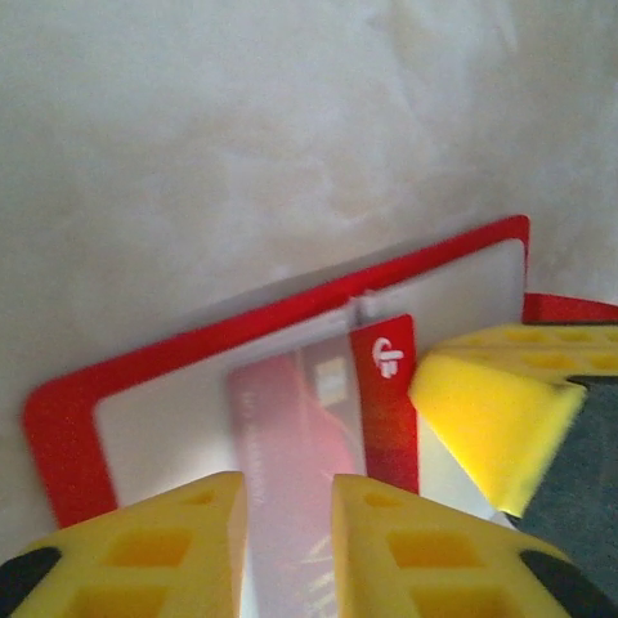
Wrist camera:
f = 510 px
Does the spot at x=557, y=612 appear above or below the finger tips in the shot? below
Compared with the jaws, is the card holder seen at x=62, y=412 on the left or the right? left
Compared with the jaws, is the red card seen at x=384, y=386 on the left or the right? right
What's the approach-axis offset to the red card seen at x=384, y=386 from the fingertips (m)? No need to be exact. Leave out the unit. 0.04
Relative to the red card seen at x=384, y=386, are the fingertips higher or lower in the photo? lower
